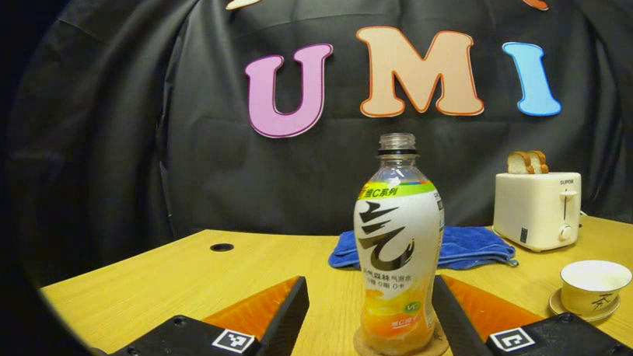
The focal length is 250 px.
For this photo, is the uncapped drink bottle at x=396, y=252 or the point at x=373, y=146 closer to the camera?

The uncapped drink bottle at x=396, y=252 is closest.

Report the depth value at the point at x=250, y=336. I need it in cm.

Close to 7.8 cm.

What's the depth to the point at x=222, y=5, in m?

Roughly 0.783 m.

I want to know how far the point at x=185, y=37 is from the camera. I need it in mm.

Somewhere near 734 mm.

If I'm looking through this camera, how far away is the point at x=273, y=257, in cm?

Roughly 49.0 cm.

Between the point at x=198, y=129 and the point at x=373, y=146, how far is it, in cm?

I'd say 56.6 cm.

